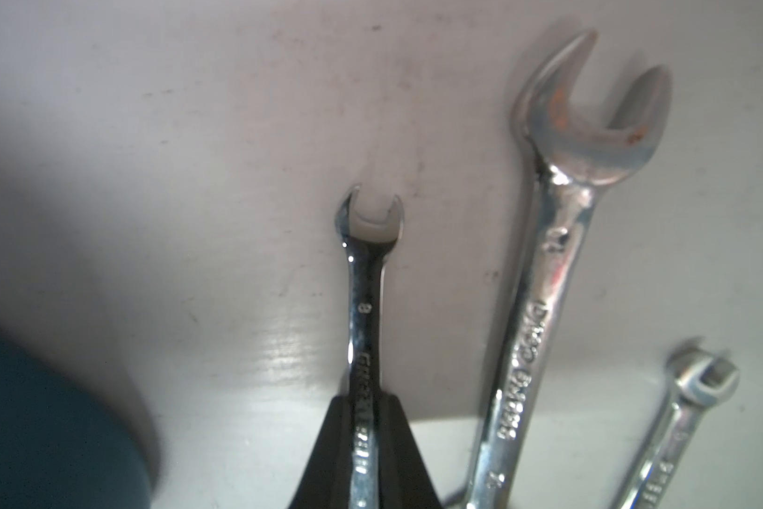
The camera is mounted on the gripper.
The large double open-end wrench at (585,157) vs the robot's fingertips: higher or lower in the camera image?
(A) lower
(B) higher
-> B
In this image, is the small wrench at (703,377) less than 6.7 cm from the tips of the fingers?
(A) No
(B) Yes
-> A
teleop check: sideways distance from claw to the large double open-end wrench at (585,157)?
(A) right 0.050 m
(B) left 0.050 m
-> A
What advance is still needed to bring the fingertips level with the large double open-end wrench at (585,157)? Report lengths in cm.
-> 0.9 cm
